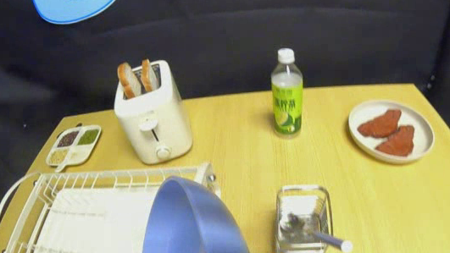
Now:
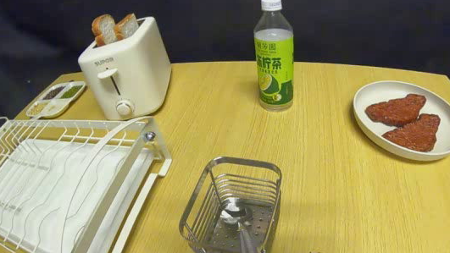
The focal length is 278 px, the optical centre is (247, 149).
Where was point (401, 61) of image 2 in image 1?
[374, 75]
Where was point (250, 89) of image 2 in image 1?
[261, 121]
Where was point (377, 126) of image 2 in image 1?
[369, 141]
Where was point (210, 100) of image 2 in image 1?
[232, 134]
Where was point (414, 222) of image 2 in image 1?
[411, 210]
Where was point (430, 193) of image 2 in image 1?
[418, 188]
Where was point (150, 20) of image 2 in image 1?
[164, 64]
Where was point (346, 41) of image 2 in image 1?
[326, 65]
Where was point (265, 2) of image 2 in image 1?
[281, 54]
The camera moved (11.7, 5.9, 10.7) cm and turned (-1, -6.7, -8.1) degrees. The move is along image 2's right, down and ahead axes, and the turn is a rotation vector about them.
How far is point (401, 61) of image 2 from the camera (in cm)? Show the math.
Same point in image 1: (374, 75)
Lens distortion: too large to triangulate
Depth by eye ≈ 67.9 cm
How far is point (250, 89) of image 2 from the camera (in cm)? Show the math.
Same point in image 1: (261, 121)
Lens distortion: too large to triangulate
Depth by eye ≈ 53.7 cm
